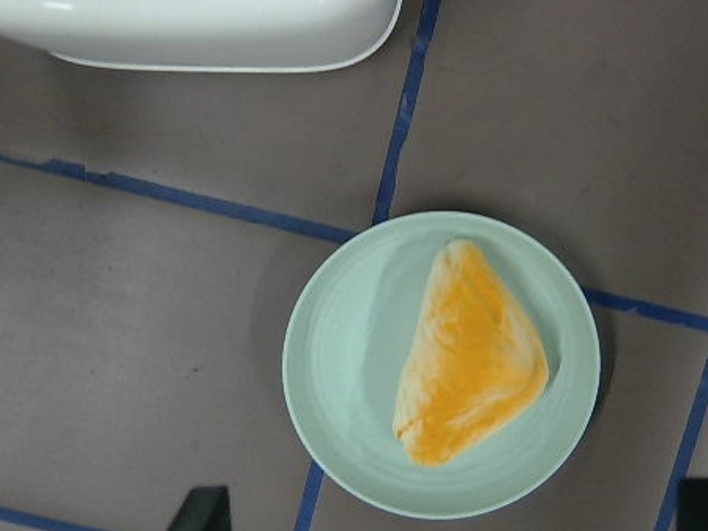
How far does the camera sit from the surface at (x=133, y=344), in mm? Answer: 487 mm.
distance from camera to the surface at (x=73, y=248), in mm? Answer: 479 mm.
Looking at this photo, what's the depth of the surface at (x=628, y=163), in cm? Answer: 45.3 cm.
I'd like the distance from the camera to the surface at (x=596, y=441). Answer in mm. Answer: 483 mm.
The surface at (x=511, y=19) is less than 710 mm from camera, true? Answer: Yes.
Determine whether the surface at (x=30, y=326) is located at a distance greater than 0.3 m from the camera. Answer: Yes.
